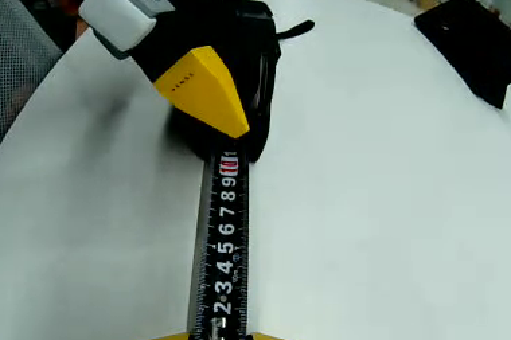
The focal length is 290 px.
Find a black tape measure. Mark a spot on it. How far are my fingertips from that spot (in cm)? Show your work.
Where the fingertips would meet: at (228, 323), depth ≈ 12.5 cm
Black tape measure: at (222, 285), depth ≈ 11.8 cm
Forward = object depth - fingertip depth = 11.8 - 12.5 = -0.7 cm
Right of the fingertips ≈ -0.3 cm
Down from the fingertips ≈ -2.2 cm
Total distance = √(forward² + right² + down²) = √((-0.7)² + (-0.3)² + (-2.2)²) = 2.3 cm
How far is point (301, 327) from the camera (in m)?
0.132
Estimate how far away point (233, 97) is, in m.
0.133
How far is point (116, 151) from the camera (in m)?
0.189
